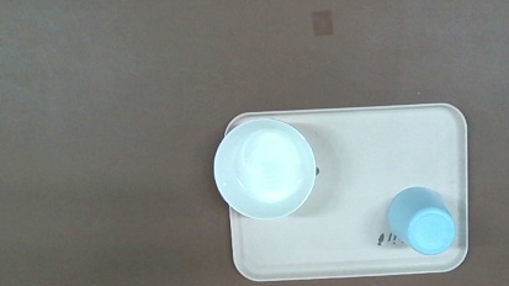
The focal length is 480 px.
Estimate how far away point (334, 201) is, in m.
0.62
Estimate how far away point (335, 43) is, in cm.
59.3
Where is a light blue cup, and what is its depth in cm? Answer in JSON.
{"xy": [420, 218], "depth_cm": 52.1}
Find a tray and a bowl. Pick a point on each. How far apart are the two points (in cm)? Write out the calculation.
Tray: at (374, 151), depth: about 60.9 cm
Bowl: at (264, 162), depth: about 59.2 cm
Difference across the image: about 13.9 cm
Depth difference = 60.9 - 59.2 = 1.7 cm
Distance = sqrt(difference across the image^2 + depth difference^2) = sqrt(13.9^2 + 1.7^2) = 14.0 cm
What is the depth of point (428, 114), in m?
0.60
